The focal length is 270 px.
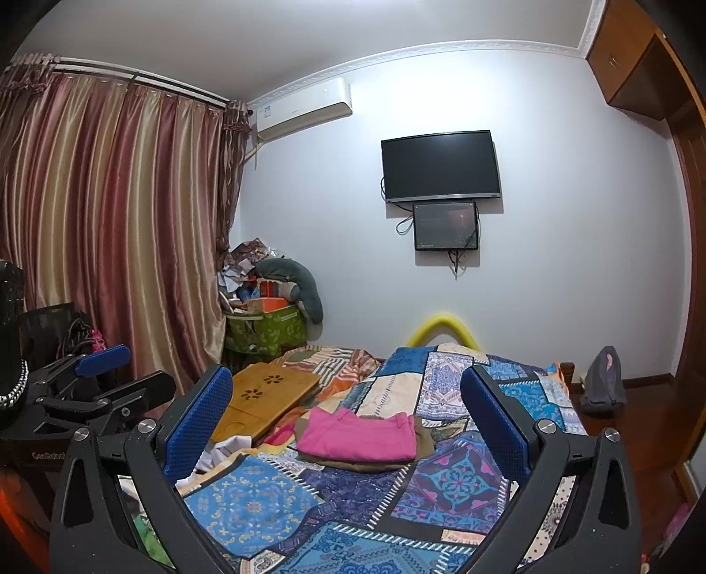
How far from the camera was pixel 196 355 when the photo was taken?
1.614m

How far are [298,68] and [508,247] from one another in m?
2.067

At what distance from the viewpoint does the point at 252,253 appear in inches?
82.36

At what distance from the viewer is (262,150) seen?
2099 mm

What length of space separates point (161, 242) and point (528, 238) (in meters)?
2.344

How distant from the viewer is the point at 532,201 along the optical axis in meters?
1.306

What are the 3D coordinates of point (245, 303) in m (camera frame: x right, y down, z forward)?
(-0.685, 0.073, 1.799)

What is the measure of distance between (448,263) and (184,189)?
1.905m

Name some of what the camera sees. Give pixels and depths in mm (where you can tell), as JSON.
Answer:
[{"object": "wooden lap tray", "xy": [260, 400], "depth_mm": 865}, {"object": "grey bag", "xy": [605, 380]}, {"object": "brown garment", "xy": [424, 435], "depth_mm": 539}, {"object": "pink pants", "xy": [360, 435], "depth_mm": 554}, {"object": "curtain", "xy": [110, 230]}]

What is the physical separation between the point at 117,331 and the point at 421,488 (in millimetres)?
1669

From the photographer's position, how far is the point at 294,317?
192.8 centimetres

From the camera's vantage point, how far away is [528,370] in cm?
74.9

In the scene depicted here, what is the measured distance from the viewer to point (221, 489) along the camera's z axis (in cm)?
36.6

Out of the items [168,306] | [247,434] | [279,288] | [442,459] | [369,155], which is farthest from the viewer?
[279,288]

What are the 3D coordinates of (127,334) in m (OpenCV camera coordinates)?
(-1.267, 0.244, 1.207)

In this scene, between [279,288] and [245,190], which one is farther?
[245,190]

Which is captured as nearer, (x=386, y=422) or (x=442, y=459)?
(x=442, y=459)

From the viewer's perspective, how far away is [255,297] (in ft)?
6.091
